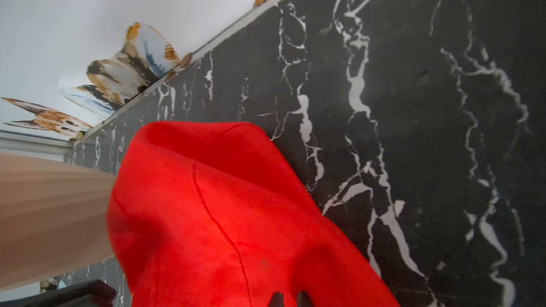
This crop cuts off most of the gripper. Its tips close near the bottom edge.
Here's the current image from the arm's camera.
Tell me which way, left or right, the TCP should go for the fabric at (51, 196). Left
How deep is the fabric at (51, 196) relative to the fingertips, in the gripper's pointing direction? Approximately 11.7 cm
